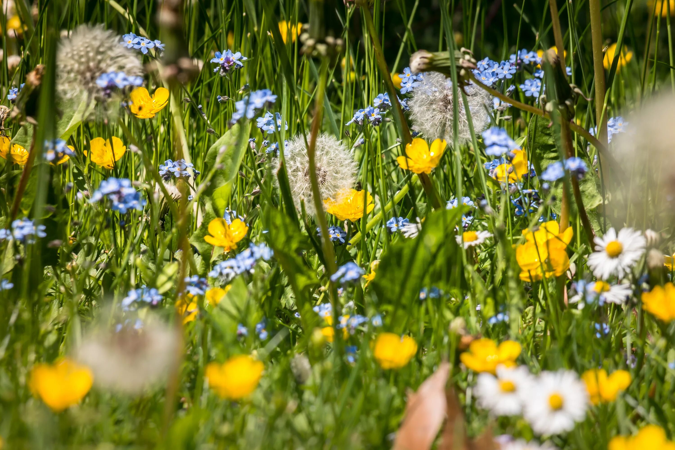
If I'm looking through this camera, how far away is the yellow buttercup flower @ 61,383?
Around 33 centimetres.

Looking at this photo, what's the depth of the green leaf @ 419,264?
I'd say 45 centimetres.

What is the distance between the yellow buttercup flower @ 61,383 and the dandelion seed puff @ 129,355, measured point to point?
My estimate is 3 centimetres.

The surface at 102,147 to the white daisy flower @ 555,403, how far?
Estimated: 33 centimetres.

